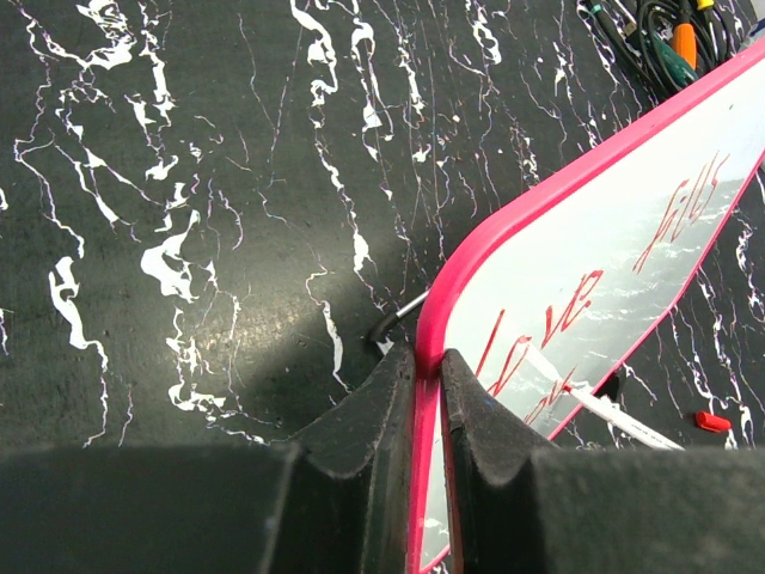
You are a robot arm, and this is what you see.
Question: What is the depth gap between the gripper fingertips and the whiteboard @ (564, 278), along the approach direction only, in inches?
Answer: 1.6 in forward.

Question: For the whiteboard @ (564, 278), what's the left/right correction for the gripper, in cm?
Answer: Maybe 5.0 cm right.

